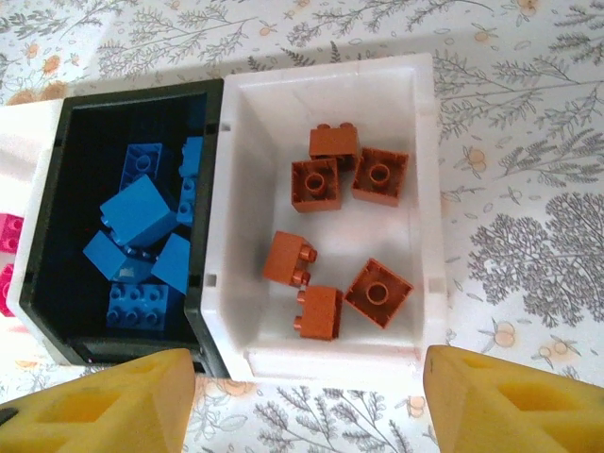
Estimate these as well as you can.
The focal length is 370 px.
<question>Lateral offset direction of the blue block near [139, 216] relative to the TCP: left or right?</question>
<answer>left</answer>
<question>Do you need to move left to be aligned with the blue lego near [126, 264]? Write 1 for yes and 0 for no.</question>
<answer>1</answer>
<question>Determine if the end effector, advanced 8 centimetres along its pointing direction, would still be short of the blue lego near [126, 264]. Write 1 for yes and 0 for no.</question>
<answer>1</answer>
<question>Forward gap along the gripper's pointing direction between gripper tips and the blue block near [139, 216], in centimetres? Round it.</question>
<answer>approx. 15 centimetres</answer>
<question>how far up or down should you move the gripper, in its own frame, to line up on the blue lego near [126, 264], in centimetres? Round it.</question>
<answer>6 centimetres down</answer>
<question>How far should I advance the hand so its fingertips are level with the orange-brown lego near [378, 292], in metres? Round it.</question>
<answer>approx. 0.12 metres</answer>
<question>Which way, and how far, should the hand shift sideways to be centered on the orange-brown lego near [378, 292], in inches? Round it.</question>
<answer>2 inches right</answer>
